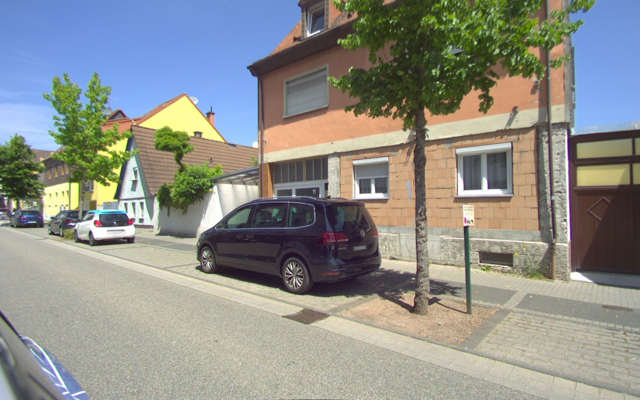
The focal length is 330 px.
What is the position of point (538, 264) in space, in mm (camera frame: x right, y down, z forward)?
(4854, 1393, 7219)

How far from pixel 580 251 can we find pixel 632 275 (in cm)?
94

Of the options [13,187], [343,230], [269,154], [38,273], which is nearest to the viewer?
[343,230]

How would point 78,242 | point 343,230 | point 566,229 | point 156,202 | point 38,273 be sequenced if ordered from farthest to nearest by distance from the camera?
point 156,202, point 78,242, point 38,273, point 566,229, point 343,230

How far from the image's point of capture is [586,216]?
7.49 m

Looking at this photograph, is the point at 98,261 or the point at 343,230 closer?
the point at 343,230

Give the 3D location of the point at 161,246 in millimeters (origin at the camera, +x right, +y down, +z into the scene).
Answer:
(-6544, 1956, 14175)

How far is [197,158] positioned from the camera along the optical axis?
2444 cm

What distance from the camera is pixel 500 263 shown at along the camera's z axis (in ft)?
25.6

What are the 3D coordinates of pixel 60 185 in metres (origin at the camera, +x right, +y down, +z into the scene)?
(-26.17, -1.29, 34.20)

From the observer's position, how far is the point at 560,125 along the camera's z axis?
23.2 feet

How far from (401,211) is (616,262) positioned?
469cm

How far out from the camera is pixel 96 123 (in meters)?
17.2

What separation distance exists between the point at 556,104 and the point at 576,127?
3.40 feet

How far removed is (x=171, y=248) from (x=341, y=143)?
7.80 metres

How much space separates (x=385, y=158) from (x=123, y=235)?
37.6 feet

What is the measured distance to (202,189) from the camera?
15.8 metres

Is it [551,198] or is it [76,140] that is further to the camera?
[76,140]

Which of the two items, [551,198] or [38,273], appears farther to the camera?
[38,273]

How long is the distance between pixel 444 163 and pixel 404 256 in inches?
106

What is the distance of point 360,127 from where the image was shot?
33.7ft

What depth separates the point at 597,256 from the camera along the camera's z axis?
7.37 metres

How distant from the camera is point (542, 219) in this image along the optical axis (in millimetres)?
7273
